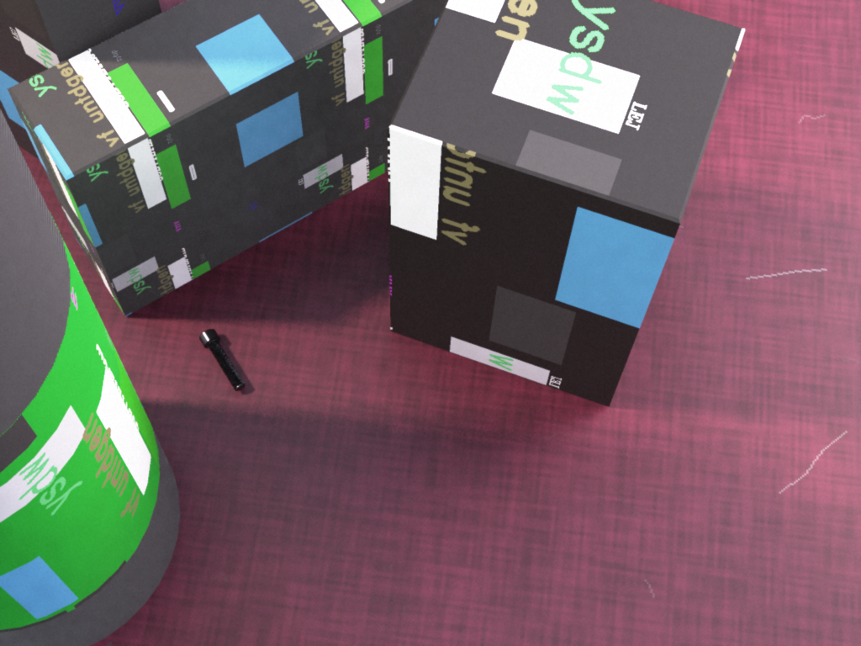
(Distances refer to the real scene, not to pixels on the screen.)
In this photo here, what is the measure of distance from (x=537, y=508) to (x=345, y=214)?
127 millimetres

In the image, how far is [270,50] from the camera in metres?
0.389

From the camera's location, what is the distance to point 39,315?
0.260 m

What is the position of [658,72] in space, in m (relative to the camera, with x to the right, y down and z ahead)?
(0.060, -0.066, 0.347)

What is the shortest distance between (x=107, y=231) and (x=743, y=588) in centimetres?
22.8

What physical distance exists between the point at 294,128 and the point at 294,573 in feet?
0.464

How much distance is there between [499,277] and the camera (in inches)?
15.24

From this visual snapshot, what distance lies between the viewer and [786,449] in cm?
43.5

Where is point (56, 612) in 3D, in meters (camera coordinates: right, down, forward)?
(-0.104, 0.080, 0.362)

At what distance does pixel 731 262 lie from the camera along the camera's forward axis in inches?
18.30

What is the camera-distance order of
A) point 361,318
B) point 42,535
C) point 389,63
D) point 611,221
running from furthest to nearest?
point 361,318
point 389,63
point 611,221
point 42,535

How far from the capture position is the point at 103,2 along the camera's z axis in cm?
38.9

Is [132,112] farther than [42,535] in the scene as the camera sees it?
Yes

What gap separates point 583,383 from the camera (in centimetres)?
43.0

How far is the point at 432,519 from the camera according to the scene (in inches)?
16.61

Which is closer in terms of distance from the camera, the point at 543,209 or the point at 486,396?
the point at 543,209

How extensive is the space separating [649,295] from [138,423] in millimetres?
145

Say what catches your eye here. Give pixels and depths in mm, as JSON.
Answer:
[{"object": "box", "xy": [547, 178], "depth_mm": 332}]
